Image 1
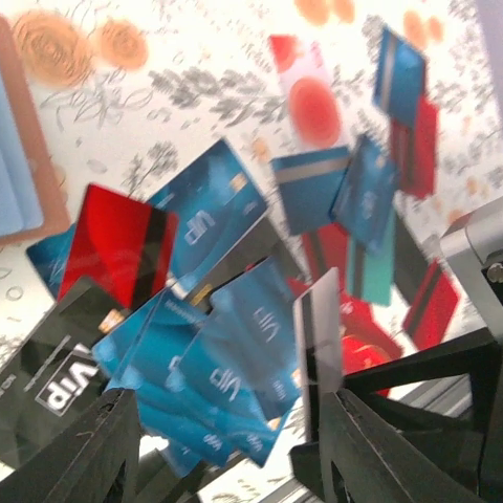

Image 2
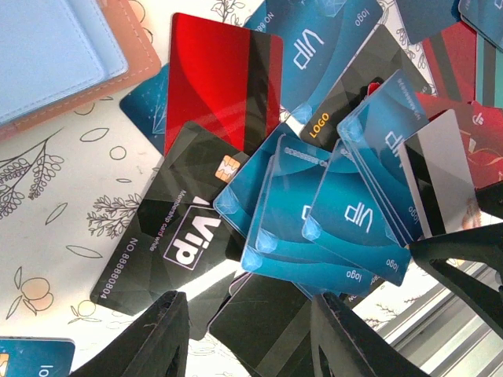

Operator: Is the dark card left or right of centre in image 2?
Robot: right
